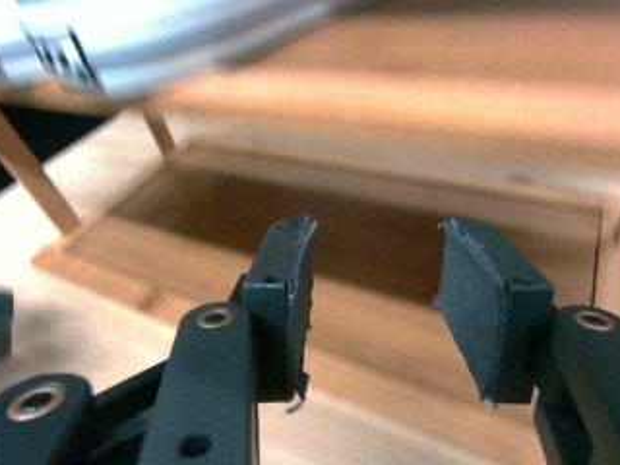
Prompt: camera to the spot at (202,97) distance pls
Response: The depth is 0.159 metres.

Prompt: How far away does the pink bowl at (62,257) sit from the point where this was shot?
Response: I don't see the pink bowl anywhere in the frame.

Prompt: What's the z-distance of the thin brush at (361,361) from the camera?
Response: I can't see the thin brush here.

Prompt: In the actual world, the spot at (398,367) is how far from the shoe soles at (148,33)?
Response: I can't spot any shoe soles.

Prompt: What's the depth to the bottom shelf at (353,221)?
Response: Approximately 0.373 metres.

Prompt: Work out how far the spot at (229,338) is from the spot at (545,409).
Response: Close to 0.053 metres.

